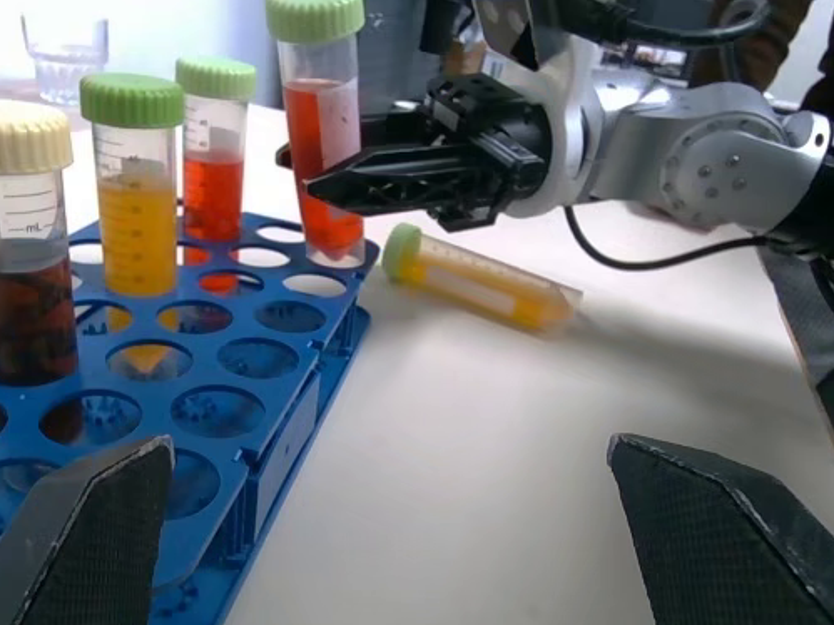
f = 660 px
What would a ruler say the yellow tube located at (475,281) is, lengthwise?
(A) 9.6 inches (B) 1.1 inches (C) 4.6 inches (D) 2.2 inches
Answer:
(C)
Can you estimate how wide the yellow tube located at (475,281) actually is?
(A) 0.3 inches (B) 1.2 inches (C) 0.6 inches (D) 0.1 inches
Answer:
(B)
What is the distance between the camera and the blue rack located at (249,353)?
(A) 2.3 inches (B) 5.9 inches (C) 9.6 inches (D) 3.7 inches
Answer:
(C)
